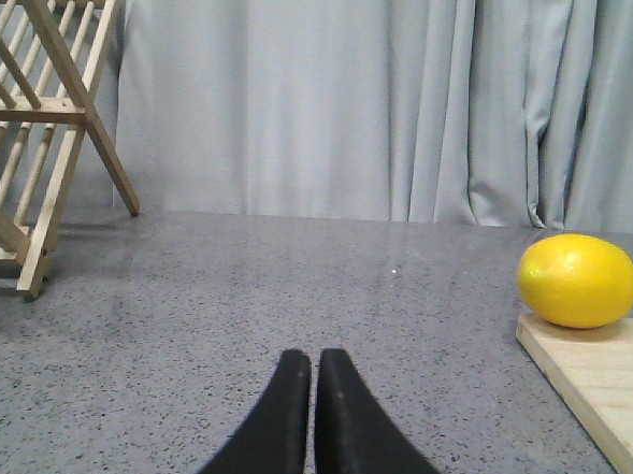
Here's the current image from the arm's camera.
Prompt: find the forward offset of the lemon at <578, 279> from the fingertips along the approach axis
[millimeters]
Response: 211 millimeters

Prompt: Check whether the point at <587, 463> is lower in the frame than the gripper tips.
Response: yes

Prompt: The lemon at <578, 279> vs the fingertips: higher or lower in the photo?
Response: higher

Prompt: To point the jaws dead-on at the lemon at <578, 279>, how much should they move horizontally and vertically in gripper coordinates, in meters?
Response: right: 0.172 meters / down: 0.074 meters

